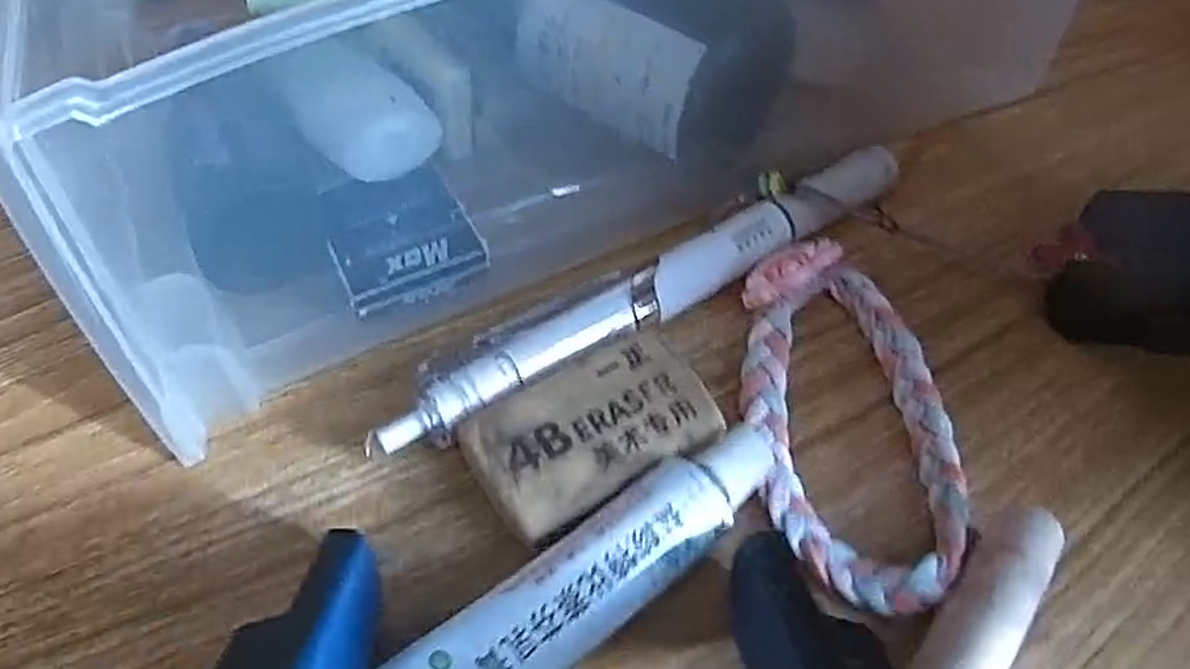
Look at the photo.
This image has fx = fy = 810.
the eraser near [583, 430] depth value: 5 inches
